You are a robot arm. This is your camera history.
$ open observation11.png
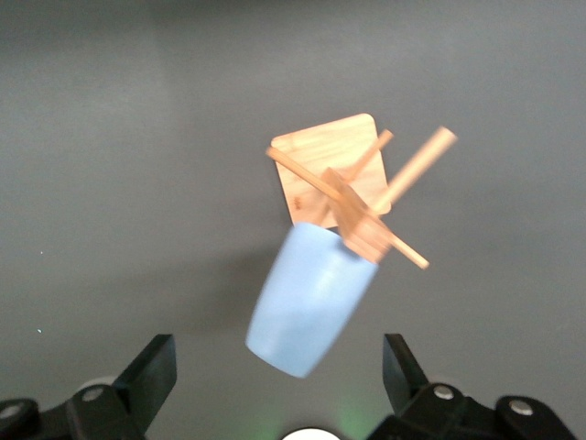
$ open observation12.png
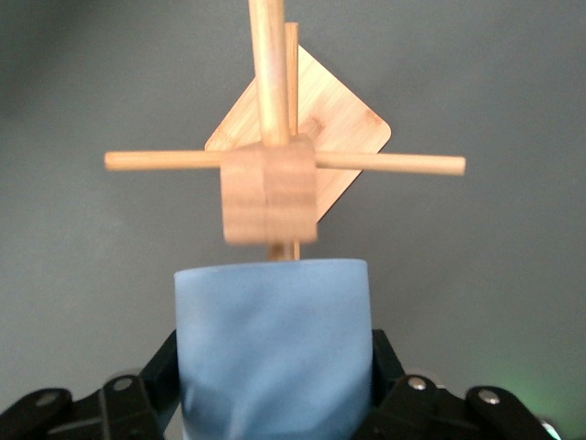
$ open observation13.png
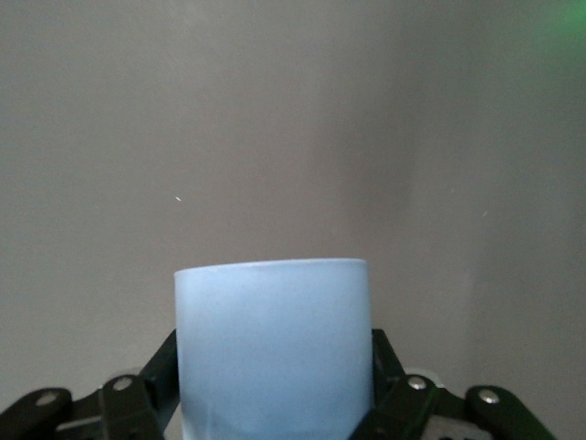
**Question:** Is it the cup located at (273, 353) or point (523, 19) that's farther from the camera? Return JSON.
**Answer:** {"result": "point (523, 19)"}

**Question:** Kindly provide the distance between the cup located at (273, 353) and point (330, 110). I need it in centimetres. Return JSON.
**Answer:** {"result_cm": 32.5}

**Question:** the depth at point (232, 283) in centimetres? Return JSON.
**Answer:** {"result_cm": 10.7}

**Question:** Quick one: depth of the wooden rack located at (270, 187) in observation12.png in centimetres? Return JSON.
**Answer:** {"result_cm": 9.1}

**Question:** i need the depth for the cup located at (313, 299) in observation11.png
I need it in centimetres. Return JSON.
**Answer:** {"result_cm": 26.0}

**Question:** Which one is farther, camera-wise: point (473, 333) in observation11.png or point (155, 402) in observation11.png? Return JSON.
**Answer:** {"result": "point (473, 333) in observation11.png"}

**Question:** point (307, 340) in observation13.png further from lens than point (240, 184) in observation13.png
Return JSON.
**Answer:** {"result": false}

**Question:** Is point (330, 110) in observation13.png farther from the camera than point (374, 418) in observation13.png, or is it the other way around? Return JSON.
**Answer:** {"result": "point (330, 110) in observation13.png"}

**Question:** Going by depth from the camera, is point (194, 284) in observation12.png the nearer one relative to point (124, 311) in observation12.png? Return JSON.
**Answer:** {"result": true}

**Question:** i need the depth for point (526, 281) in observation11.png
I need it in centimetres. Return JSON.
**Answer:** {"result_cm": 60.6}

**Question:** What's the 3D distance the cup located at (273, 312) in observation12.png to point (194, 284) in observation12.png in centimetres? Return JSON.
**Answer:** {"result_cm": 2.6}

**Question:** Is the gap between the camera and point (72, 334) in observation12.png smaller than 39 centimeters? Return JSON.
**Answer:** {"result": false}

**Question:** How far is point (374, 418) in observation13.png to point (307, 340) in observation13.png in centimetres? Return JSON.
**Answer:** {"result_cm": 2.8}

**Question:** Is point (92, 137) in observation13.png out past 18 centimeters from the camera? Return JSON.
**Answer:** {"result": true}

